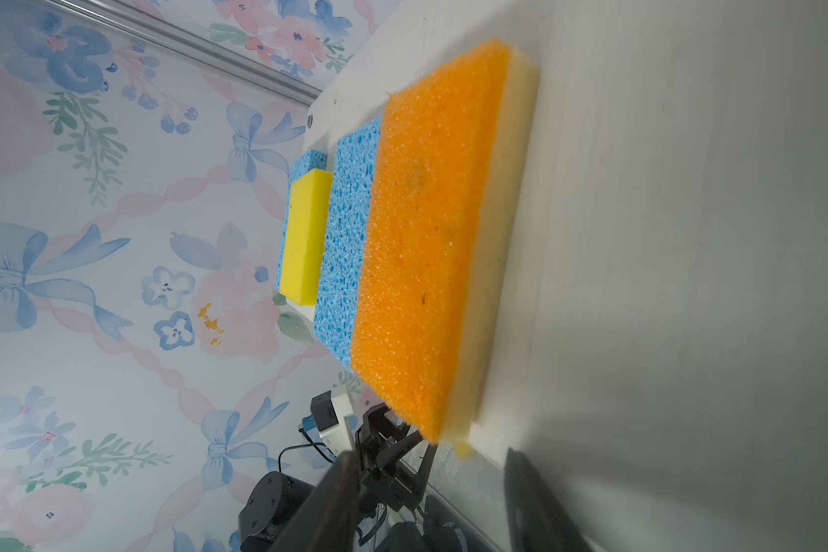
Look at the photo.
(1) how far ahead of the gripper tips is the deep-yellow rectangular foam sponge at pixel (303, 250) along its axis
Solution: 149mm.
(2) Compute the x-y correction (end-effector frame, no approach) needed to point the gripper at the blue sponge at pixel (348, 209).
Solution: 44mm to the left / 36mm up.
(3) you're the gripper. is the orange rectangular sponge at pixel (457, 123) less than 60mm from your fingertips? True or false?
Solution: False.
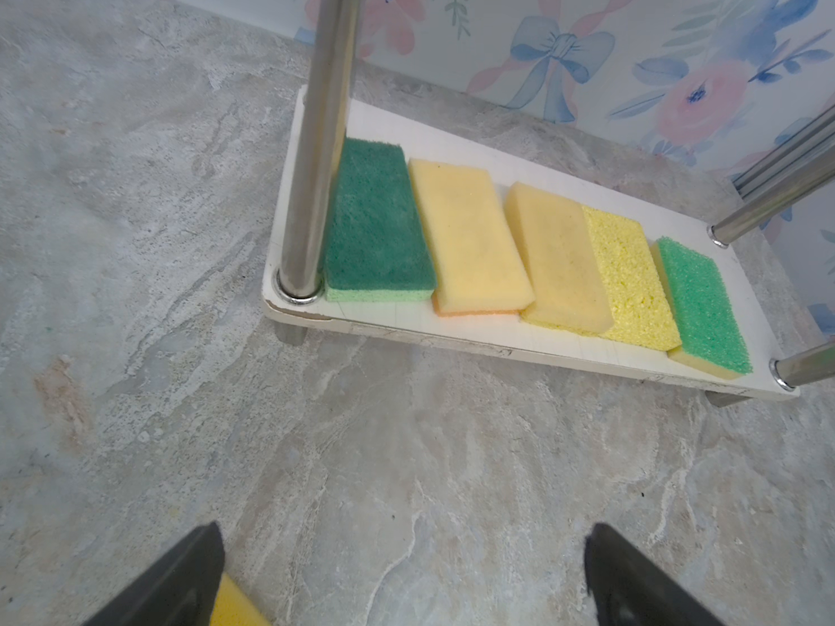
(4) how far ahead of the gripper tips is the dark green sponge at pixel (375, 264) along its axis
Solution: 162mm.
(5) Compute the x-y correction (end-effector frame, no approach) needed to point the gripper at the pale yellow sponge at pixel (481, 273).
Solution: 56mm to the right / 4mm up.
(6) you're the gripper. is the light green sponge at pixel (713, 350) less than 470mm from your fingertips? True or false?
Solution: True.
